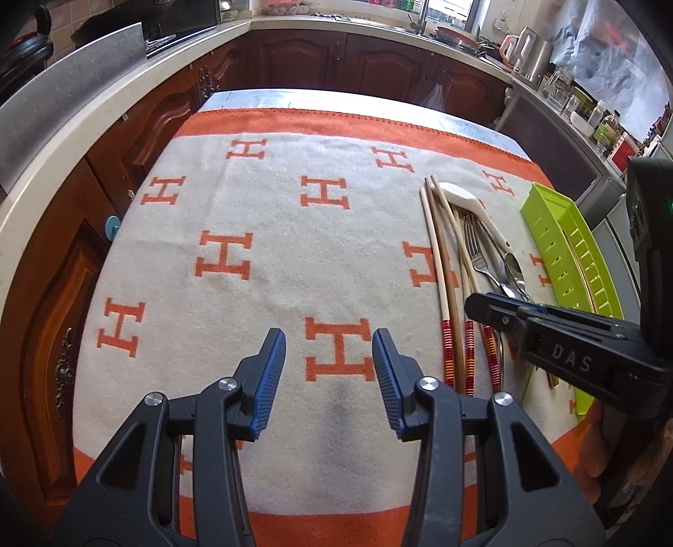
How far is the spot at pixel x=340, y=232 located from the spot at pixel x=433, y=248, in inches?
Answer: 3.4 in
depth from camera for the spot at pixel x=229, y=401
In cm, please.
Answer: 7.0 cm
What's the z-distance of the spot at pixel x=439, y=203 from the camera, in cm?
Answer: 26.1 cm
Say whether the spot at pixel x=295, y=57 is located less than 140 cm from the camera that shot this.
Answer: yes
